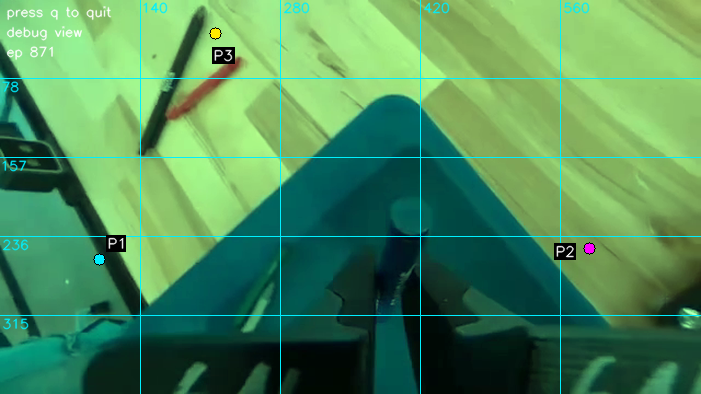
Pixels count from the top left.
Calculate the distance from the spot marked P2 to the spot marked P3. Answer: 33.2 cm
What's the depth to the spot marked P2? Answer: 21.2 cm
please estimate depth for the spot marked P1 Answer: 34.0 cm
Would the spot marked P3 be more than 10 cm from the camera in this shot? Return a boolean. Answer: true
